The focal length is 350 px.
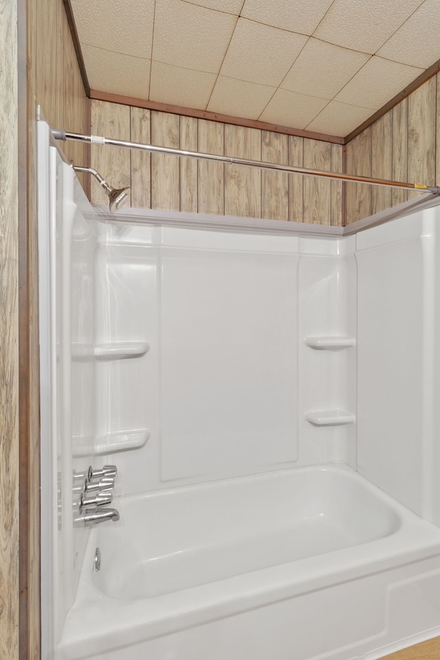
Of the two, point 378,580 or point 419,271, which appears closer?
point 378,580

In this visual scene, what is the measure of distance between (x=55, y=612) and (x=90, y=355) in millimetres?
774

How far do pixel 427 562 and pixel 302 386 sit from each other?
2.95 feet

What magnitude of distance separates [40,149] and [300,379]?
5.13ft

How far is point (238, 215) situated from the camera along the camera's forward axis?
1919 millimetres

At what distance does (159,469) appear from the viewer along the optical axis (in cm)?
169

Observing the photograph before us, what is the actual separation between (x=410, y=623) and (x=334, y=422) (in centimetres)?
85

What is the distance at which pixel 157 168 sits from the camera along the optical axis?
1.79m

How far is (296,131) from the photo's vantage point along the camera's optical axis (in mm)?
2014

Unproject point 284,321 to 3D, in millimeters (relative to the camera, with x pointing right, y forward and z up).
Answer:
(344, 1882, 46)

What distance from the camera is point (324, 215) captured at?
209cm

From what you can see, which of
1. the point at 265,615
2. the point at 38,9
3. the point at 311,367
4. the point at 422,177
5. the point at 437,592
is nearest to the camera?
the point at 38,9

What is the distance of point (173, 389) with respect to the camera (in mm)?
1702

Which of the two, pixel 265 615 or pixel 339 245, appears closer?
pixel 265 615

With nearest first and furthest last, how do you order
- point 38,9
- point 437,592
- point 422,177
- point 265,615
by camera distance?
point 38,9, point 265,615, point 437,592, point 422,177

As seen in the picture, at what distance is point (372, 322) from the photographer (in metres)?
1.74

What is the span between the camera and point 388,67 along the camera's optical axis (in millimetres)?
1535

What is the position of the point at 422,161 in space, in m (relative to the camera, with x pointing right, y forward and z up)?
(0.93, 1.62, 0.77)

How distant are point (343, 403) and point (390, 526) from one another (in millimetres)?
651

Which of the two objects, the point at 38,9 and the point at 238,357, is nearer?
the point at 38,9

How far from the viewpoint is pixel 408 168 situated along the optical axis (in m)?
1.70

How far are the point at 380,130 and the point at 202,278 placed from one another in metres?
1.23

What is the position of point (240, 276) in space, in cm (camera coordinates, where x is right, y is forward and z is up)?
(10, 180, 27)
